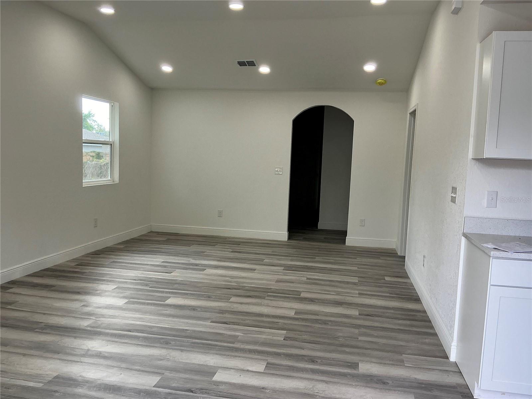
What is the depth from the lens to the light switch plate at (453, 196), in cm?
318.5
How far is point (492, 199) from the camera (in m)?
2.884
